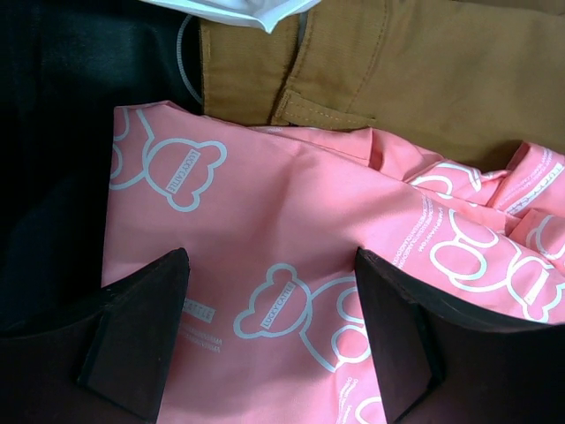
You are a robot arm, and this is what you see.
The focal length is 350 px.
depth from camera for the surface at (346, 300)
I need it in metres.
0.144 m

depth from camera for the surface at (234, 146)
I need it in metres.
0.143 m

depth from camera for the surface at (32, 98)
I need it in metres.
0.153 m

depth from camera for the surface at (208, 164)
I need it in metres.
0.142 m

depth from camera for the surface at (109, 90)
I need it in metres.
0.163 m

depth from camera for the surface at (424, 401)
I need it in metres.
0.079 m

